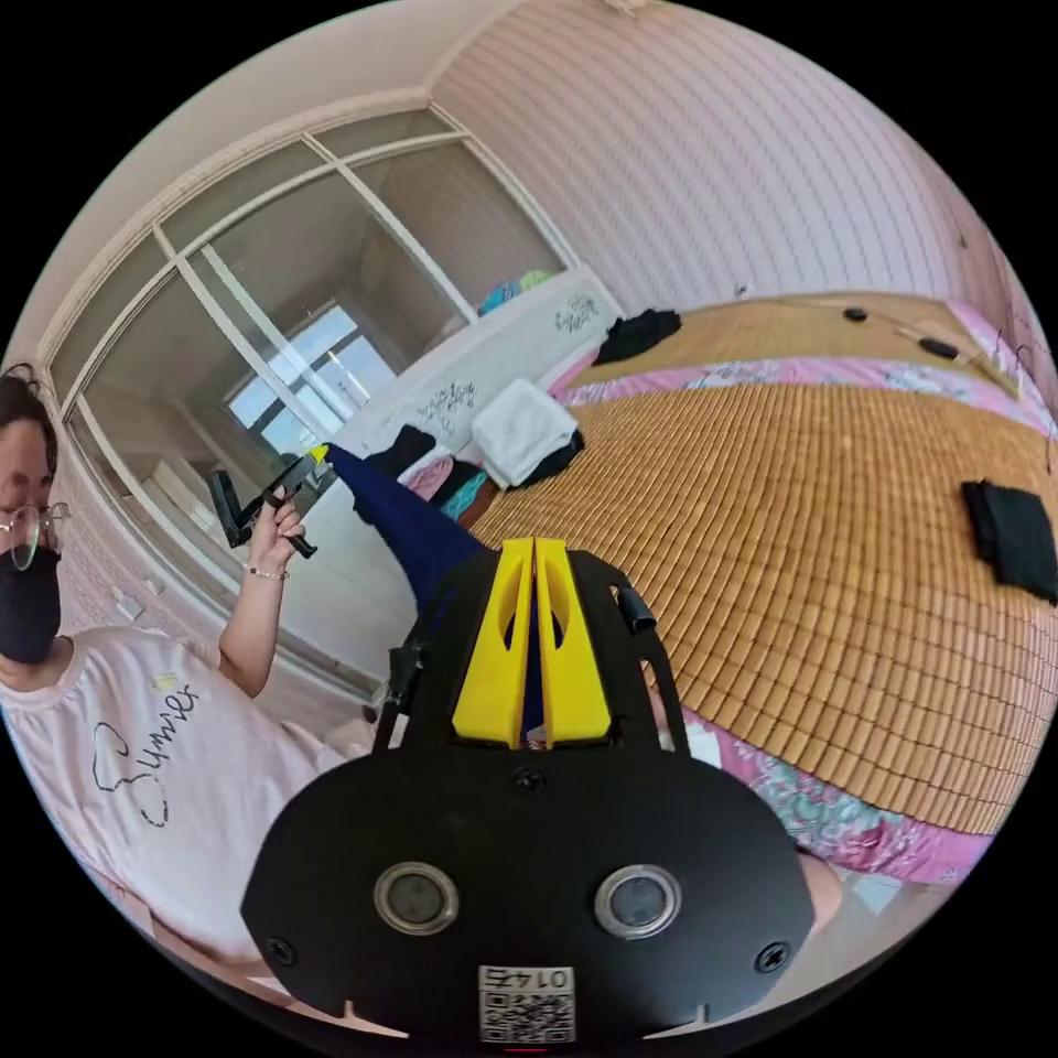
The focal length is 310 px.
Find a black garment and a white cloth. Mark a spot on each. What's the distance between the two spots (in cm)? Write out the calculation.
Black garment: pixel (626, 339), depth ≈ 128.7 cm
White cloth: pixel (524, 424), depth ≈ 84.0 cm
Difference across the image ≈ 81.3 cm
Depth difference = 128.7 - 84.0 = 44.7 cm
Straight-line distance = √(difference across the image² + depth difference²) = √(81.3² + 44.7²) = 92.8 cm
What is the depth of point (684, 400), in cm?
73.4
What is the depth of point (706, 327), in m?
1.027
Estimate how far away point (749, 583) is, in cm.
34.1
